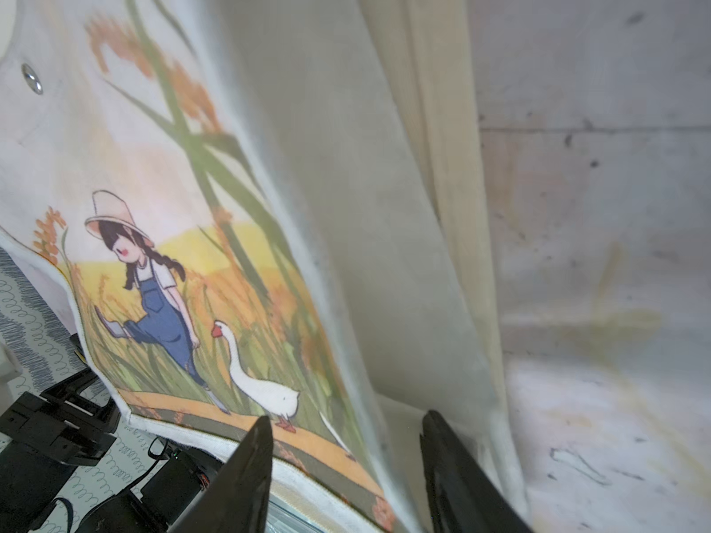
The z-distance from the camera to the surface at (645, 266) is seven centimetres.
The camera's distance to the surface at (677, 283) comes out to seven centimetres.
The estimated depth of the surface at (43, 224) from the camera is eighteen centimetres.
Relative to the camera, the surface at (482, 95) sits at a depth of seven centimetres.
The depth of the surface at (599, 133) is six centimetres.
